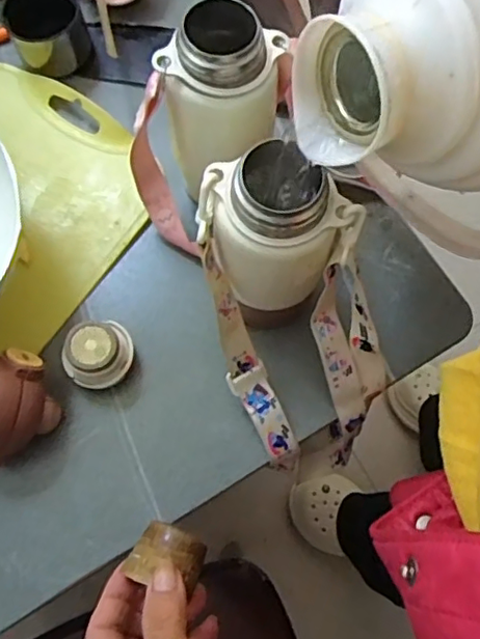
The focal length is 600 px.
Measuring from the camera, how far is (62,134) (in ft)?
1.83

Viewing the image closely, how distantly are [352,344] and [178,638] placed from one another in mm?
243

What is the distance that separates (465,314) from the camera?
20.32 inches

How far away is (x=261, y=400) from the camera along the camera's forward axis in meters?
0.47

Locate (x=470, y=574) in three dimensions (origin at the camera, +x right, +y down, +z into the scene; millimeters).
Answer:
(75, 83, 195)

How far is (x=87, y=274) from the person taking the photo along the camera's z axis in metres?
0.52

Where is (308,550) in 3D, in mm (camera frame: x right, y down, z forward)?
(140, 475, 1240)

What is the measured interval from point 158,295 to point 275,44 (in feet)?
0.72

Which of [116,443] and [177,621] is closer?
[177,621]

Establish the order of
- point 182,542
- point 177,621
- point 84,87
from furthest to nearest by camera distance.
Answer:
point 84,87 → point 182,542 → point 177,621

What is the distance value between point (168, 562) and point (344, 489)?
2.930 feet

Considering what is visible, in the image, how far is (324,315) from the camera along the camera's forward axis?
17.99 inches

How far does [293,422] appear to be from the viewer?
48.1cm

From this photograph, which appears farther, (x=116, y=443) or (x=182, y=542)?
(x=116, y=443)

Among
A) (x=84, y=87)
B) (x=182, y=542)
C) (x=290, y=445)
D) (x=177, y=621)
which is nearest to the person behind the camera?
(x=177, y=621)

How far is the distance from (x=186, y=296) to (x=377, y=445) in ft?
2.66

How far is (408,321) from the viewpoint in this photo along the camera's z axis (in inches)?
20.33

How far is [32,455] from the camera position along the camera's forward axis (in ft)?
1.57

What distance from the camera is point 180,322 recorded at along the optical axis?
0.51 metres

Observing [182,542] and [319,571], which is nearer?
[182,542]

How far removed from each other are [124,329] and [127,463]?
10.8 centimetres

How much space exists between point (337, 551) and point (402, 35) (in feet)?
3.41

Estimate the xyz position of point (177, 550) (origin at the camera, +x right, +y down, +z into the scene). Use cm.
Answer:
(-3.5, 12.9, 33.9)
